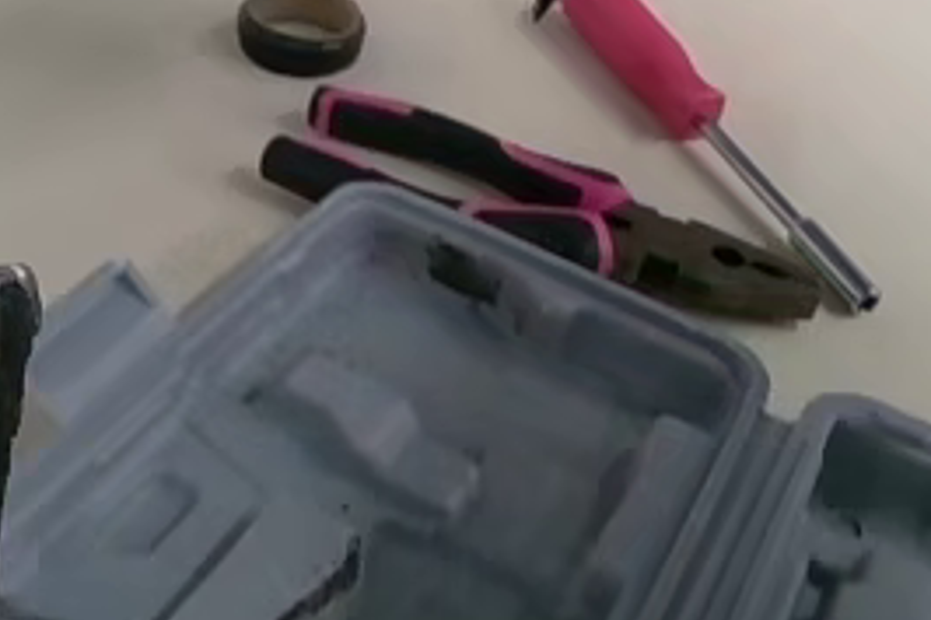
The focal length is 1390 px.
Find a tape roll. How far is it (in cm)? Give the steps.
Pixel: (299, 29)
Edge pixels: (239, 28), (365, 28)
Size in pixels = 365 − 239 = 126 px
True size ≈ 4.0 cm
Distance = focal length × true size / size in pixels = 1390 × 4.0 / 126 = 44.1 cm
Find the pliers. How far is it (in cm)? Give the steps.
Pixel: (572, 211)
Edge pixels: (308, 136), (815, 285)
Size in pixels = √((815 − 308)² + (285 − 136)²) = 528 px
True size ≈ 14.9 cm
Distance = focal length × true size / size in pixels = 1390 × 14.9 / 528 = 39.2 cm
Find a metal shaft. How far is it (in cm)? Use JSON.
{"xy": [806, 236], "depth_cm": 39.0}
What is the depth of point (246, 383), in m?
0.307
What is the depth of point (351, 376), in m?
0.309
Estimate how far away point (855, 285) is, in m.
0.375
